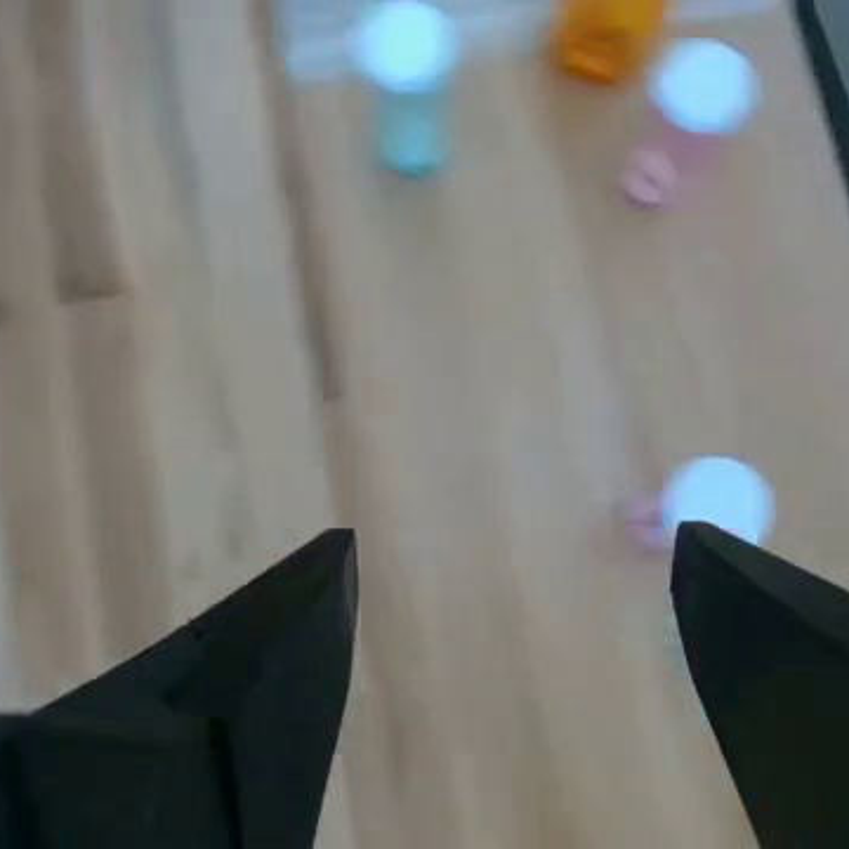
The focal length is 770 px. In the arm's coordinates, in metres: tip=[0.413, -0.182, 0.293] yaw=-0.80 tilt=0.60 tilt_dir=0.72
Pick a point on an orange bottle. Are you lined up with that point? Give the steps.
Orange bottle: pixel (590, 55)
Spot straight below the gripper: (463, 592)
Gap right in the image ≈ 0.046 m
Gap up in the image ≈ 0.189 m
Image right, in the arm's axes = (cos(yaw), sin(yaw)) = (cos(-0.80), sin(-0.80)) = (0.697, -0.717)
Image up, in the arm's axes = (-sin(yaw), cos(yaw)) = (0.717, 0.697)
Move = gap right × image right + gap up × image up = 0.046 × (0.697, -0.717) + 0.189 × (0.717, 0.697) = (0.168, 0.099) m
New position = tip + move = (0.413, -0.182) + (0.168, 0.099) = (0.581, -0.083) m
Distance to move = √(0.168² + 0.099²) = 0.195 m
Lined up (within 0.02 m)? 0.195 ≥ 0.02, so no
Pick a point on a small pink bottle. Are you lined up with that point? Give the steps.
Small pink bottle: pixel (706, 86)
Spot straight below the gripper: (463, 592)
Gap right in the image ≈ 0.067 m
Gap up in the image ≈ 0.139 m
Image right, in the arm's axes = (cos(yaw), sin(yaw)) = (cos(-0.80), sin(-0.80)) = (0.697, -0.717)
Image up, in the arm's axes = (-sin(yaw), cos(yaw)) = (0.717, 0.697)
Move = gap right × image right + gap up × image up = 0.067 × (0.697, -0.717) + 0.139 × (0.717, 0.697) = (0.146, 0.049) m
New position = tip + move = (0.413, -0.182) + (0.146, 0.049) = (0.559, -0.133) m
Distance to move = √(0.146² + 0.049²) = 0.154 m
Lined up (within 0.02 m)? 0.154 ≥ 0.02, so no
